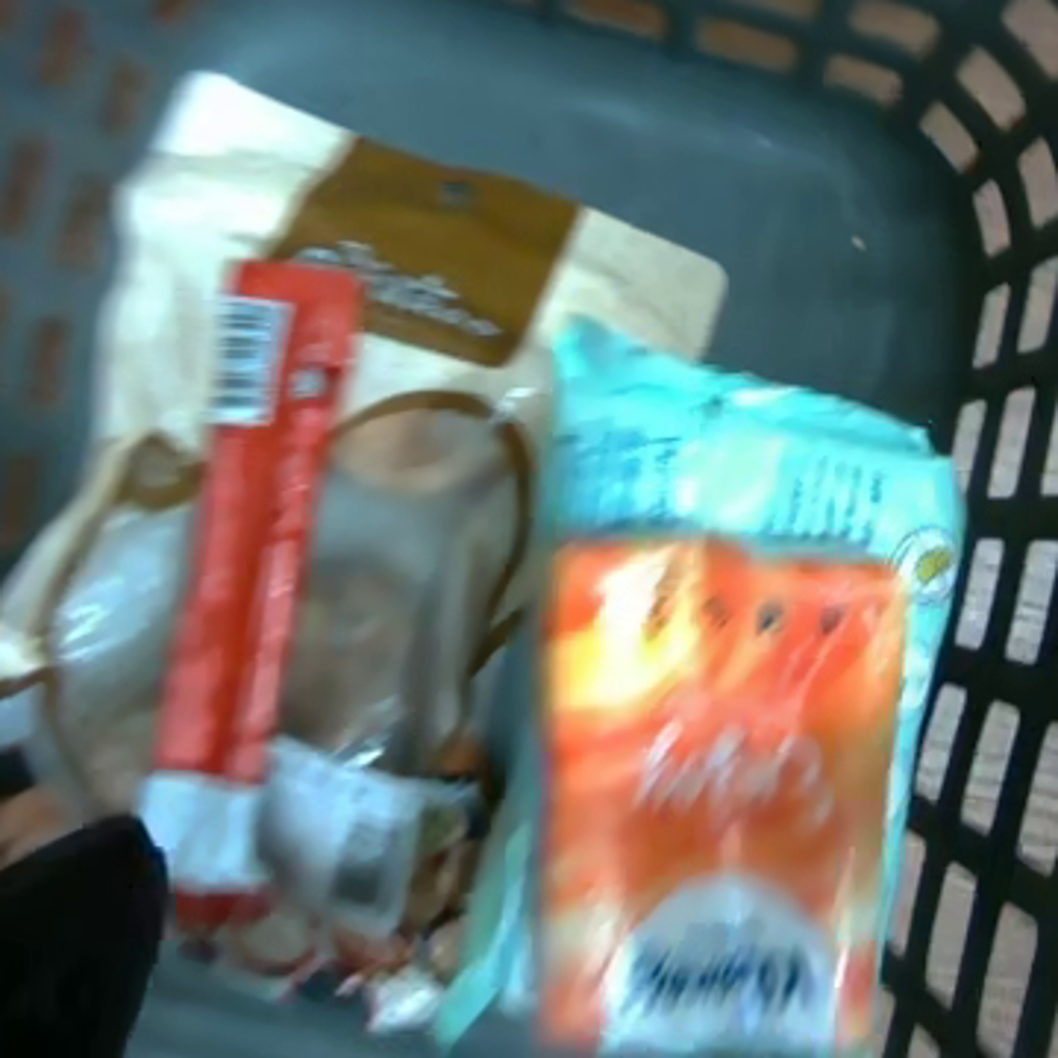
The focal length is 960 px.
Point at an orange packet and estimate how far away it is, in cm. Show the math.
Location: (721, 674)
Edge pixels: (551, 792), (889, 799)
Span in pixels = √((889 - 551)² + (799 - 792)²) = 338 px
Physical span ≈ 5.1 cm
Depth = focal length × physical span / span in pixels = 960 × 5.1 / 338 = 14.5 cm
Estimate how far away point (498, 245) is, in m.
0.26
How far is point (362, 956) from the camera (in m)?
0.24
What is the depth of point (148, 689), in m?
0.24
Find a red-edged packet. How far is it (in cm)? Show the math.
Location: (289, 307)
Edge pixels: (190, 930), (298, 266)
Span in pixels = √((298 - 190)² + (930 - 266)²) = 673 px
Physical span ≈ 16.4 cm
Depth = focal length × physical span / span in pixels = 960 × 16.4 / 673 = 23.4 cm
